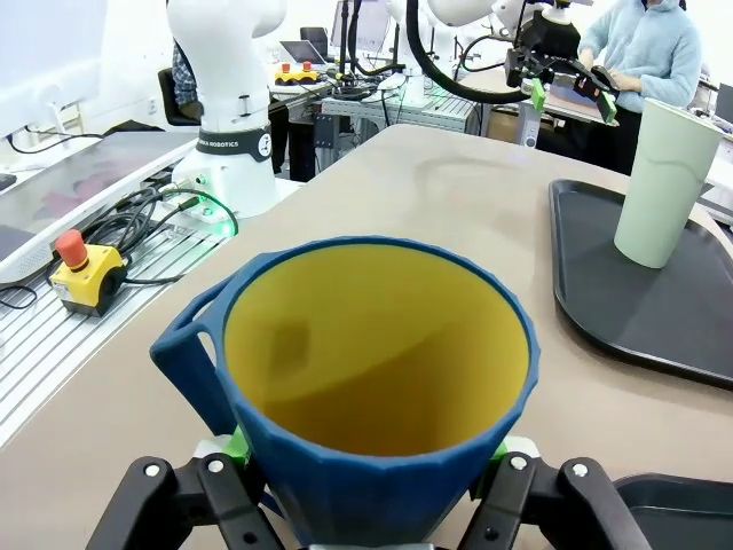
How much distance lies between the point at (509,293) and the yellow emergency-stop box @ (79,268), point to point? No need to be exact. 51 cm
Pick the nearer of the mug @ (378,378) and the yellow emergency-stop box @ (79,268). The mug
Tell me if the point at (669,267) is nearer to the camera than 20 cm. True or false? False
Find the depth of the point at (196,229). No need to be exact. 62 cm
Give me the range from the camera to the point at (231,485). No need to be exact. 8 cm
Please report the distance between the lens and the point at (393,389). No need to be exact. 14 cm
